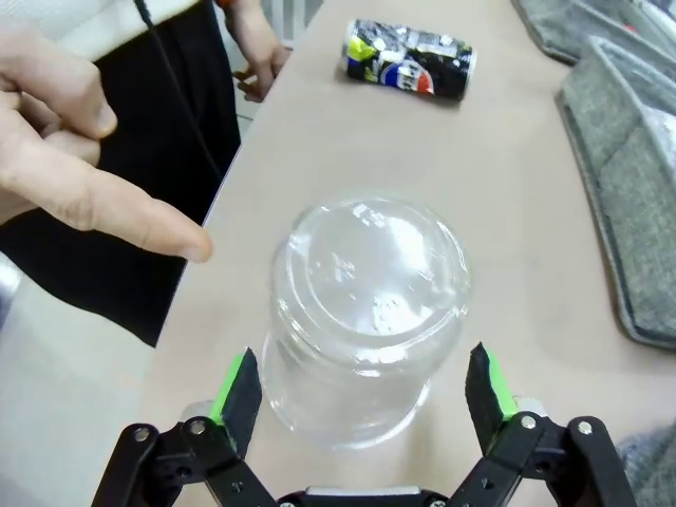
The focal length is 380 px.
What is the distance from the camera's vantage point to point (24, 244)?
23.9cm

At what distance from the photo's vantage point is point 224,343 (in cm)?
19.3

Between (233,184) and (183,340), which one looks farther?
(233,184)

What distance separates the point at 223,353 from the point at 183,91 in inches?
9.20

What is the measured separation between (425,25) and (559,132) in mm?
202

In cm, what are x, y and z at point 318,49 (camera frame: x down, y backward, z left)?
(-20.8, -33.6, 2.4)

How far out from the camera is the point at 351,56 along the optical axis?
28.7 centimetres

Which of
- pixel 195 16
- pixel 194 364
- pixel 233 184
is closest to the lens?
pixel 194 364

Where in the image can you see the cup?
(364, 318)

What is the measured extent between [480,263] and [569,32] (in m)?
0.358

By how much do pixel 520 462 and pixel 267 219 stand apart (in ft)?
0.642

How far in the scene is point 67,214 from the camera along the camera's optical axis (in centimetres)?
10.4

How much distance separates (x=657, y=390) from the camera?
191 mm

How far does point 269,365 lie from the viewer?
7.47 inches

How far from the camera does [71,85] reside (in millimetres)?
103

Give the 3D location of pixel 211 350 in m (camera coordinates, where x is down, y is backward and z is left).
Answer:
(0.047, -0.191, 0.069)

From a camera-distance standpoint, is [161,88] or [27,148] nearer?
[27,148]

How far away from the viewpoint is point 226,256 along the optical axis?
0.219 metres
